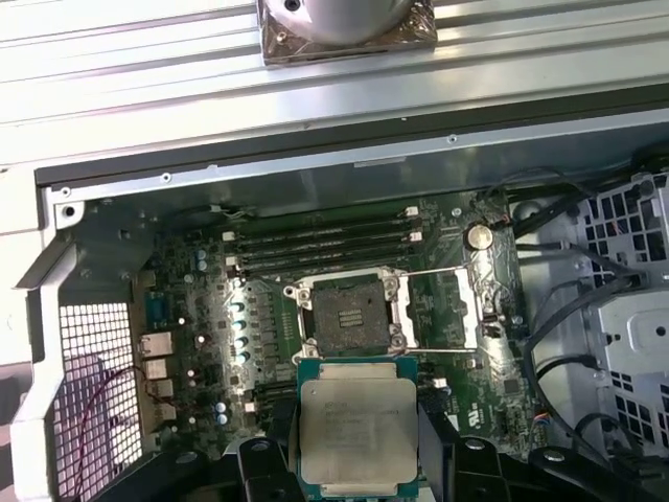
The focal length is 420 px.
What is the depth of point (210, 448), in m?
0.333
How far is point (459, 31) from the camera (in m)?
0.383
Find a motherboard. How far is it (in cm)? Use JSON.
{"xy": [249, 295], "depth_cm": 34.1}
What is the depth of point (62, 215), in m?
0.200
